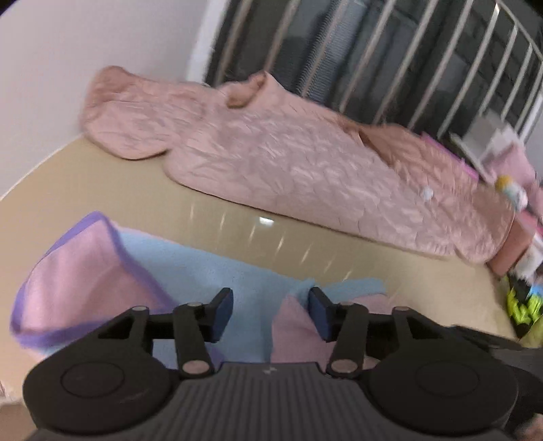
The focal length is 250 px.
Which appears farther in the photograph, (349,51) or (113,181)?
(349,51)

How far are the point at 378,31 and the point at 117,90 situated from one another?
0.703 metres

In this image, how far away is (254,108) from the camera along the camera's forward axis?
0.579m

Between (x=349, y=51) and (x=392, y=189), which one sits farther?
(x=349, y=51)

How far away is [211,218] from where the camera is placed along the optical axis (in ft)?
0.842

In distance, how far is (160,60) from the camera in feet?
1.543

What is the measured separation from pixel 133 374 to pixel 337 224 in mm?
294

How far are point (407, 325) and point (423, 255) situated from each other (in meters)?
0.328

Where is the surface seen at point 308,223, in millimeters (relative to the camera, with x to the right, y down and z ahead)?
(44, -10, 305)

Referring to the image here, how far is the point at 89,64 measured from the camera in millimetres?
239

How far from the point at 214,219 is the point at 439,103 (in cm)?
88.9

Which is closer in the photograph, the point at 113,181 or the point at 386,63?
the point at 113,181

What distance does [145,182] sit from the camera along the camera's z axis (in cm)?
26.5

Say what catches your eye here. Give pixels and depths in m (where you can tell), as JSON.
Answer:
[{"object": "quilted pink jacket", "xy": [305, 163], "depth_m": 0.421}, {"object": "glossy beige table", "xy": [101, 176], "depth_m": 0.247}, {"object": "light blue garment", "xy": [210, 271]}]

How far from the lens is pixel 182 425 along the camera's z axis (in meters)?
0.037

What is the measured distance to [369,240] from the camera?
0.323m

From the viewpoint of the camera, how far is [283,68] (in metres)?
0.651

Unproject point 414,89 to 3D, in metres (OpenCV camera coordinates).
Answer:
(0.504, -0.501, 0.688)
